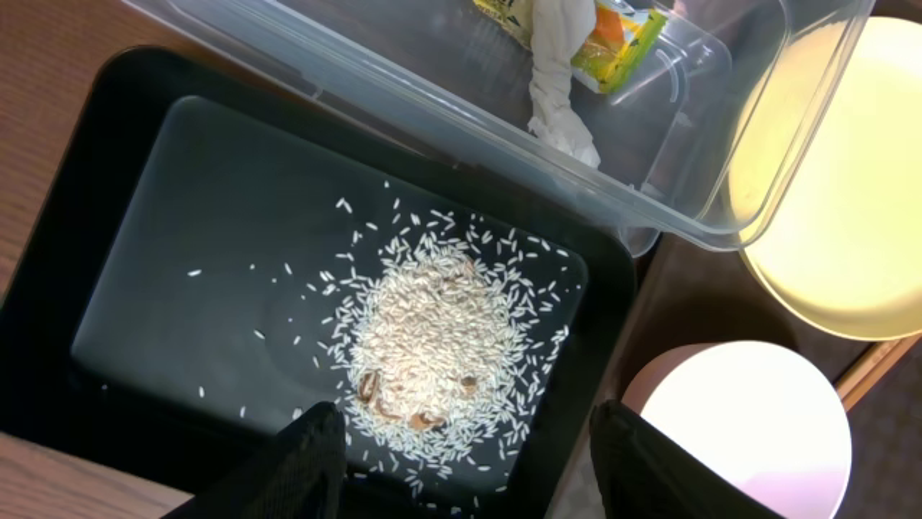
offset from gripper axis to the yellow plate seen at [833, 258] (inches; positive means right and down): 9, 2
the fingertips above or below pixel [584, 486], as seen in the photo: above
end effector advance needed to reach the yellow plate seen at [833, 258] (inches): 7
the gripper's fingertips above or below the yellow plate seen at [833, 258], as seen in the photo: below
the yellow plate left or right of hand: right
